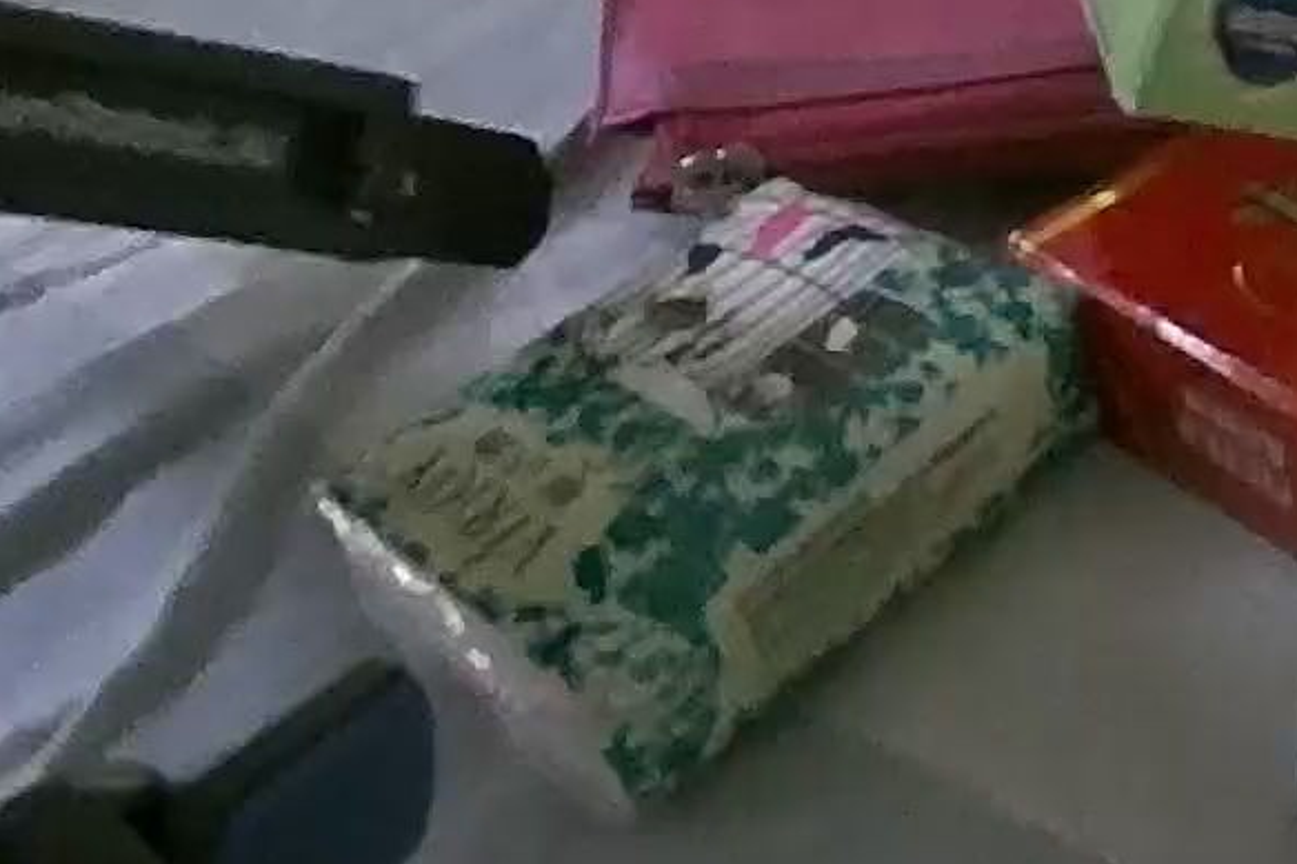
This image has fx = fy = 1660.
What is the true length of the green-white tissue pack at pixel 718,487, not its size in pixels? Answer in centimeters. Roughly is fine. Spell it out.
eight centimetres
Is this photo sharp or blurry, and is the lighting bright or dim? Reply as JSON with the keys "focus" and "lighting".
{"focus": "blurry", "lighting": "dim"}
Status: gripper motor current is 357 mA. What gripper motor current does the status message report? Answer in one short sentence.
The gripper motor current is 357 mA.
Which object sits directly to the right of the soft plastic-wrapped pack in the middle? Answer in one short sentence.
A shiny red box is directly to the right of the pack.
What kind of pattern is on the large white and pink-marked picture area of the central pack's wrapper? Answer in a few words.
Stripes
